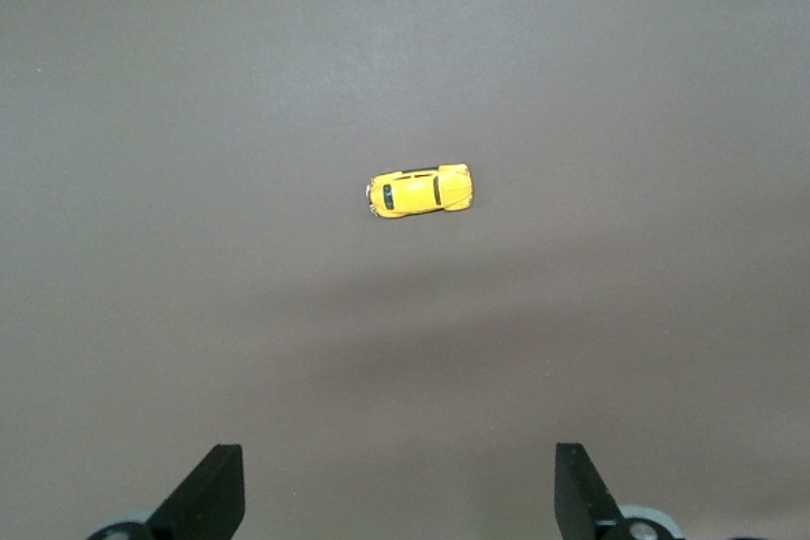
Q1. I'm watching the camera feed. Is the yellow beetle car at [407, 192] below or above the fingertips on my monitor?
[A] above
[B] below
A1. [A] above

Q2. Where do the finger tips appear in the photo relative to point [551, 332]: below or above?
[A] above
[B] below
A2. [B] below

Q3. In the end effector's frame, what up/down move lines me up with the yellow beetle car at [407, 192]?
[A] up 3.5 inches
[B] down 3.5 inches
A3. [A] up 3.5 inches

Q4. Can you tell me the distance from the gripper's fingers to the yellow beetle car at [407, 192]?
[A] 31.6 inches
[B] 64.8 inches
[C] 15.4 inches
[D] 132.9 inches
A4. [C] 15.4 inches

